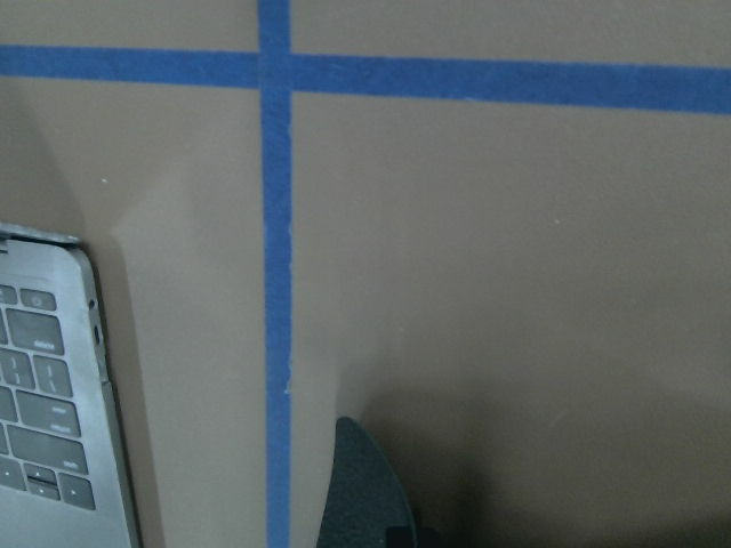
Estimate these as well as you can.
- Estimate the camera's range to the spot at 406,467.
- 0.180 metres
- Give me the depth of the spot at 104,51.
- 0.167 metres
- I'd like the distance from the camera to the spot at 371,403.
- 0.176 metres
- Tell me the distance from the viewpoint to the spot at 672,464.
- 0.151 metres
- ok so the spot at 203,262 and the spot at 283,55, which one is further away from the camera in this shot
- the spot at 203,262
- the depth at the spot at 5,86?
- 0.183 metres
